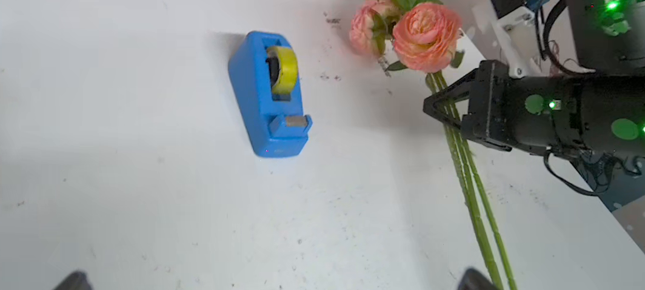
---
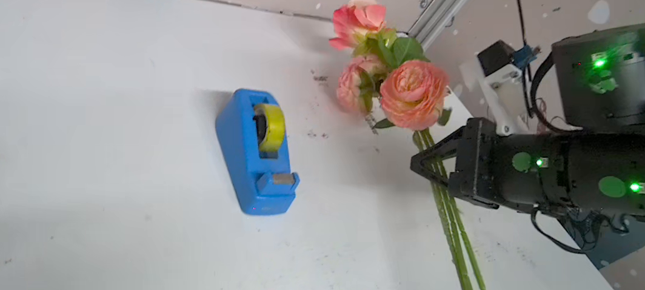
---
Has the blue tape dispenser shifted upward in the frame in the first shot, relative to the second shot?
yes
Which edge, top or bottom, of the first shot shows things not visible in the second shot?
bottom
